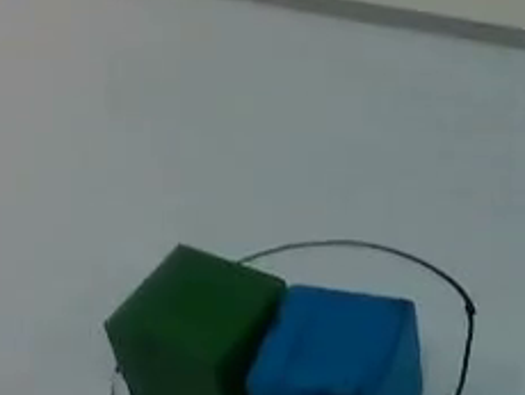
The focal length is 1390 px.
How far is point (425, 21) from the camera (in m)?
0.723
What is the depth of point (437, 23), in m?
0.720
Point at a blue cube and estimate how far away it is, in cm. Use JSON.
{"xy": [336, 368], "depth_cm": 47.9}
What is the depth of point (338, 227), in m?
0.613
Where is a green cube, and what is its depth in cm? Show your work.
Position in the image: (190, 329)
Endpoints: (113, 314), (252, 359)
Size in pixels = sqrt((252 - 113)^2 + (359 - 314)^2) = 146 px
Physical size: about 5.5 cm
Depth = focal length * physical size / size in pixels = 1390 * 5.5 / 146 = 52.4 cm
